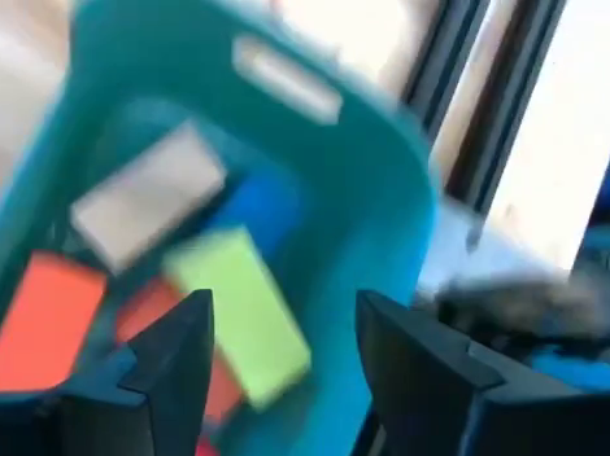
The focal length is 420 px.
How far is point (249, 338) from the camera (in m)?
0.18
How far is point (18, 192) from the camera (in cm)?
14.5
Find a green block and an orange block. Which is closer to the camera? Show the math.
Green block: at (219, 264), depth ≈ 18.0 cm
Orange block: at (61, 289), depth ≈ 15.8 cm
Comparison: 15.8 < 18.0
Closer to the camera: orange block
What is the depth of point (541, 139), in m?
0.29
